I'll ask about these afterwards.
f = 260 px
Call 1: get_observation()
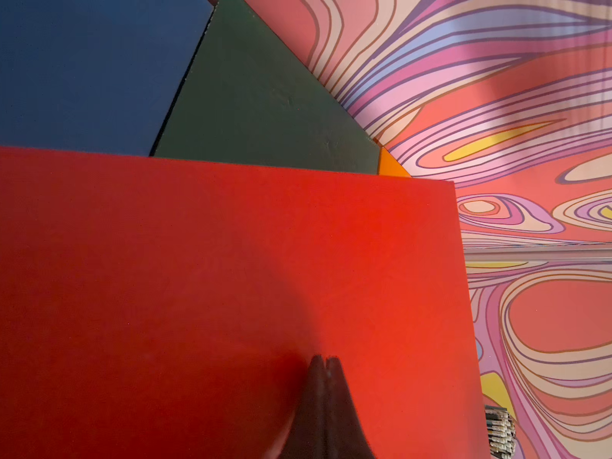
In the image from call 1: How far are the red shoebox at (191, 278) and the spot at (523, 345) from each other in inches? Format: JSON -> {"estimate_in": 32.1}
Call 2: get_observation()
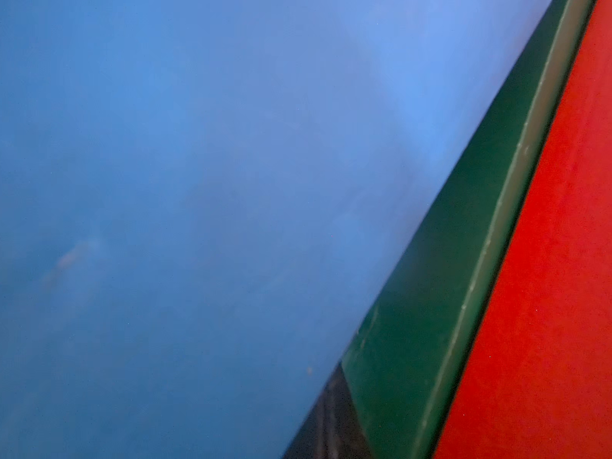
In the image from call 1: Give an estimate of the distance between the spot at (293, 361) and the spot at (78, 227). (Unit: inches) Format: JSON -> {"estimate_in": 2.9}
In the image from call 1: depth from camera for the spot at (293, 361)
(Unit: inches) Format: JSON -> {"estimate_in": 3.4}
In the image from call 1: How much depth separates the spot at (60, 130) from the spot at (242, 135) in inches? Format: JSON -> {"estimate_in": 3.2}
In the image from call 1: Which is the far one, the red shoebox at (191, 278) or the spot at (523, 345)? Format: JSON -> {"estimate": "spot at (523, 345)"}
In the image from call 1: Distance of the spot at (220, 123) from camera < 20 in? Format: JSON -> {"estimate": true}
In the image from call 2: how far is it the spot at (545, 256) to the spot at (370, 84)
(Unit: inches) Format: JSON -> {"estimate_in": 3.2}
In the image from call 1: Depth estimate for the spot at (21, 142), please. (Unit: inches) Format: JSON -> {"estimate_in": 5.4}
